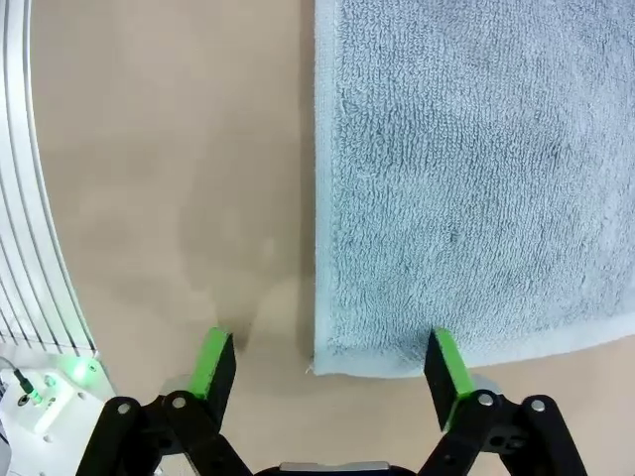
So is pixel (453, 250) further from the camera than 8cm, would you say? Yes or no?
Yes

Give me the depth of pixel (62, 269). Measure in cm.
29.1cm

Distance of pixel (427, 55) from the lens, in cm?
10.2cm

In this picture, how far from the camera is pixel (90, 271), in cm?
13.5cm

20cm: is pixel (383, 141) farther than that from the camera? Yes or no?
No

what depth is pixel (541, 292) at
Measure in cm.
14.0cm

